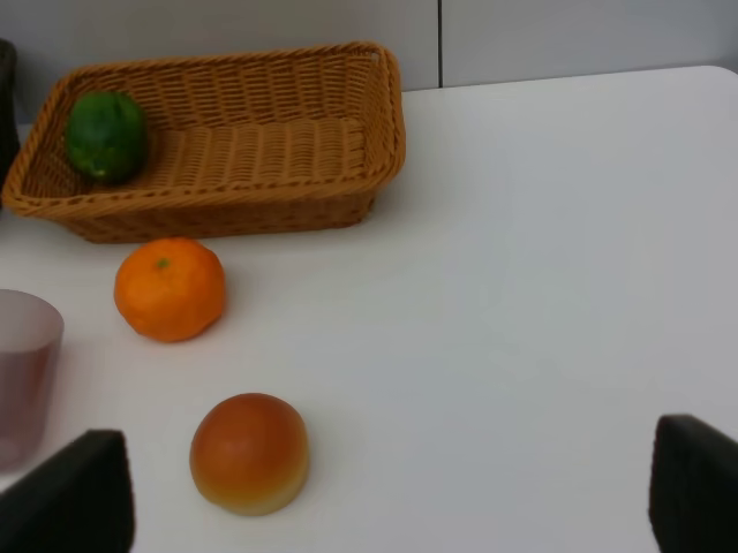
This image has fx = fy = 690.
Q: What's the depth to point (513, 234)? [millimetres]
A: Estimated at 524 millimetres.
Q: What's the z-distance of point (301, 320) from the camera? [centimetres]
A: Approximately 48.6 centimetres.
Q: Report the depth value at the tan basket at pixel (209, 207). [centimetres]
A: Maybe 50.3 centimetres.
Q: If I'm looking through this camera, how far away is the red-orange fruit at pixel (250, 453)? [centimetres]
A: The depth is 36.9 centimetres.
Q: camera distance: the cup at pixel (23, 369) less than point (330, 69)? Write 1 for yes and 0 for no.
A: 1
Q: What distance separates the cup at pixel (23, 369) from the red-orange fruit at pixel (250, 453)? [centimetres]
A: 16.3 centimetres or so.
